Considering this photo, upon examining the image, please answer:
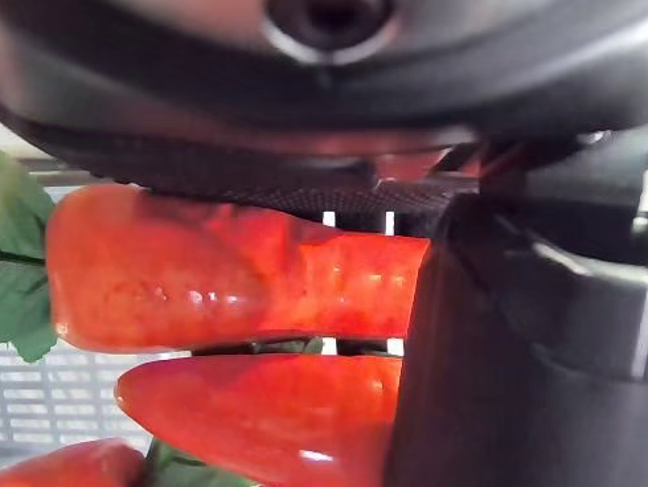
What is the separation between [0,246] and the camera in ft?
0.275

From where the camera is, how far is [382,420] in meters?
0.078

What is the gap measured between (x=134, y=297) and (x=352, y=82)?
0.205 feet

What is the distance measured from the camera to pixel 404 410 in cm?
6.1

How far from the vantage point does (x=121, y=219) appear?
85mm

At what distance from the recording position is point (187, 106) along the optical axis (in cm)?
5.0

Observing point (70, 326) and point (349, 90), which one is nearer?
point (349, 90)

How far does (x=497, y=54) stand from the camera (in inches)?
1.75

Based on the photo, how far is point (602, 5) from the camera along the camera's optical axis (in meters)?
0.041

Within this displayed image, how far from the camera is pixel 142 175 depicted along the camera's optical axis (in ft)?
0.216

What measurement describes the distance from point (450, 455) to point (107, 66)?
0.213ft

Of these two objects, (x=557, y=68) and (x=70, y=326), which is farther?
(x=70, y=326)

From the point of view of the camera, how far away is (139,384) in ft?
0.269

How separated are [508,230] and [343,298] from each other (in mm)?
47

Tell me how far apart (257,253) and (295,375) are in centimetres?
2.8

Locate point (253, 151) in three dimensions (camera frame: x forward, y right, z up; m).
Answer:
(0.056, -0.010, 0.013)

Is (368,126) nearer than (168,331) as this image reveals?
Yes

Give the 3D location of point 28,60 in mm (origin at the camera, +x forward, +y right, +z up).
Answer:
(48, -34, 21)

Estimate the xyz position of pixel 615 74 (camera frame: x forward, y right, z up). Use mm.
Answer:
(46, 33, 19)

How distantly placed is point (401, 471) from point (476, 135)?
0.168 feet

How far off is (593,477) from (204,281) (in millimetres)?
72
